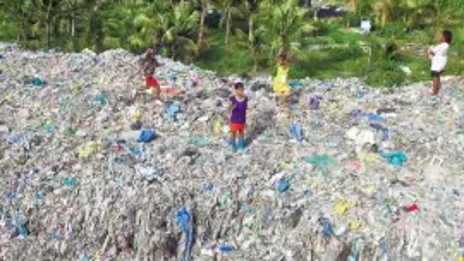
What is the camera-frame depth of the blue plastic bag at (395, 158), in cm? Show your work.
Edge pixels: (382, 158), (406, 157)
Actual size across the view: about 30.9 cm
Size in the image = sqrt((406 - 382)^2 + (158 - 157)^2) = 24 px
Focal length: about 610 px
Distance from the camera = focal length * actual size / size in the image = 610 * 30.9 / 24 = 785.4 cm
